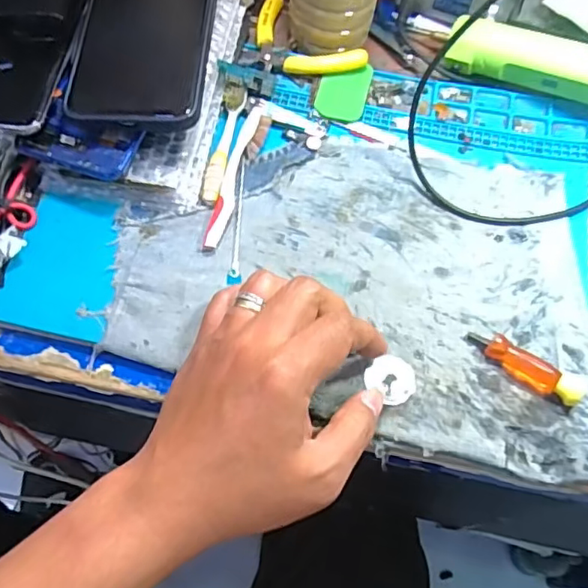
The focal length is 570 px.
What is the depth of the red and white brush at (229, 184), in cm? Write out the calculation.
Edge pixels: (258, 104), (208, 251)
Actual size across the view ~ 10.1 cm
Size in the image = sqrt((258 - 208)**2 + (251 - 104)**2) = 155 px
Depth = focal length * actual size / size in the image = 570 * 10.1 / 155 = 37.1 cm
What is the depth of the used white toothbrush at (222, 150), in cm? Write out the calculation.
Edge pixels: (238, 82), (210, 205)
Actual size across the view ~ 8.4 cm
Size in the image = sqrt((238 - 210)**2 + (205 - 82)**2) = 126 px
Depth = focal length * actual size / size in the image = 570 * 8.4 / 126 = 38.0 cm
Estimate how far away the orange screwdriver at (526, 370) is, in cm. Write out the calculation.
Edge pixels: (465, 336), (583, 398)
Actual size across the view ~ 7.5 cm
Size in the image = sqrt((583 - 465)**2 + (398 - 336)**2) = 133 px
Depth = focal length * actual size / size in the image = 570 * 7.5 / 133 = 32.1 cm
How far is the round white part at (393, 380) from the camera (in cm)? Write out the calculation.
Edge pixels: (373, 359), (414, 394)
Actual size across the view ~ 3.0 cm
Size in the image = sqrt((414 - 373)**2 + (394 - 359)**2) = 54 px
Depth = focal length * actual size / size in the image = 570 * 3.0 / 54 = 31.7 cm
